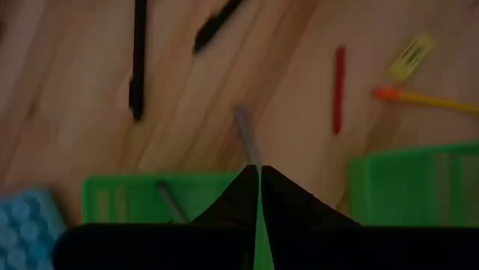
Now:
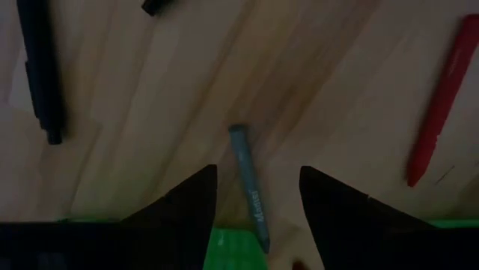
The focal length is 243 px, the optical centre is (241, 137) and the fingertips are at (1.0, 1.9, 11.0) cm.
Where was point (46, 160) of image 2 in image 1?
[128, 133]
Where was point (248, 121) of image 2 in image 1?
[243, 105]
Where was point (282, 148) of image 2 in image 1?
[263, 118]
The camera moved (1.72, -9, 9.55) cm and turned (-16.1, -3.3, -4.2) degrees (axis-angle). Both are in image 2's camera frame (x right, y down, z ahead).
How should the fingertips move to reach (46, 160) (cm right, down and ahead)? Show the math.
In image 1: (128, 133)
Lens distortion: small
With the camera's turn undone = (128, 133) rotated by (16.1, 3.3, 4.2) degrees = (143, 55)
Shift in y = 55 - 160 = -105 px
Pixels from centre = 55 - 137 = -82 px
Depth = (focal length · move down - pixels from centre · move ahead) / shift = (243 · (-9) - (-82) · 9.55) / (-105) = (-2187 - (-783.1)) / (-105) = -1403.9 / (-105) = 13.4 cm
Right of the camera ≈ -10.9 cm
Down from the camera ≈ 1.3 cm
From the fingertips = (right, down, depth) - fingertips = (-10.9, 1.3, 13.4) - (1.0, 1.9, 11.0) = (-11.9, -0.6, 2.4) cm
Between the fingers? no
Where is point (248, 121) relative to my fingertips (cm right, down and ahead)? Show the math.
In image 1: (243, 105)
Lens distortion: small
With the camera's turn undone = (243, 105) rotated by (16.1, 3.3, 4.2) degrees = (263, 31)
Shift in y = 31 - 121 = -90 px
Pixels from centre = 31 - 137 = -106 px
Depth = (focal length · move down - pixels from centre · move ahead) / shift = (243 · (-9) - (-106) · 9.55) / (-90) = (-2187 - (-1012.3)) / (-90) = -1174.7 / (-90) = 13.1 cm
Right of the camera = (x - centre x) · depth / focal length = (248 - 241) · 13.1 / 243 = 0.4 cm
Down from the camera = (y - centre y) · depth / focal length = (121 - 137) · 13.1 / 243 = -0.9 cm
From the fingertips = (right, down, depth) - fingertips = (0.4, -0.9, 13.1) - (1.0, 1.9, 11.0) = (-0.6, -2.8, 2.1) cm
Between the fingers? no
